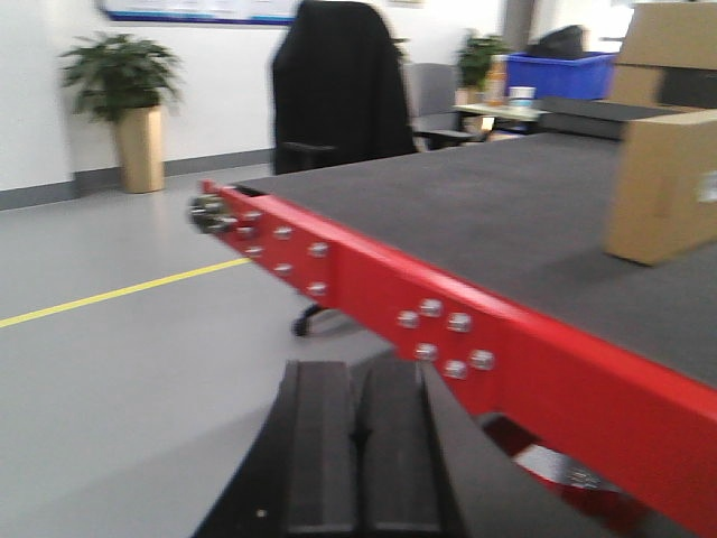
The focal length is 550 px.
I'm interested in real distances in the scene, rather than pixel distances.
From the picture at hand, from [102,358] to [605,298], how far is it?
5.697 ft

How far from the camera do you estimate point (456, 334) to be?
485 millimetres

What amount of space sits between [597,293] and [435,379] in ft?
1.45

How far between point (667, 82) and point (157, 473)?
147.2 centimetres

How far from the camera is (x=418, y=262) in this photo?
0.55 m

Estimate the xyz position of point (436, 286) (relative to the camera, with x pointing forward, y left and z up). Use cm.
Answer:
(50.3, -7.0, -3.2)

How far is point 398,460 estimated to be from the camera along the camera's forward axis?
8.3cm

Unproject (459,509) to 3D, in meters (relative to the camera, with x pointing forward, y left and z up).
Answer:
(0.074, -0.013, -0.034)

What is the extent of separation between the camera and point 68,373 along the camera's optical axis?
1.74 m

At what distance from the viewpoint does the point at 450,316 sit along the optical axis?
488mm

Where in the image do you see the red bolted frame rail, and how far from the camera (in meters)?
(370, 280), 0.569 meters

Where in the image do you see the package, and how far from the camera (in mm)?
(661, 185), 515 mm

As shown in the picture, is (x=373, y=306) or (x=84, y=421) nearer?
(x=373, y=306)

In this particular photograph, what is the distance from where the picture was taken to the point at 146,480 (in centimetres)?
134.0

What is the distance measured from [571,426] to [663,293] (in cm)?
17.4

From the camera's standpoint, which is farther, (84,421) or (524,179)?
(84,421)

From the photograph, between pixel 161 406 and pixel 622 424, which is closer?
pixel 622 424

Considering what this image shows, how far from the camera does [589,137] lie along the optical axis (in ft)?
3.43

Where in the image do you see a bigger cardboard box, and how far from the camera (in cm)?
(672, 39), 112.6 cm

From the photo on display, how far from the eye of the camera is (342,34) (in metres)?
1.57
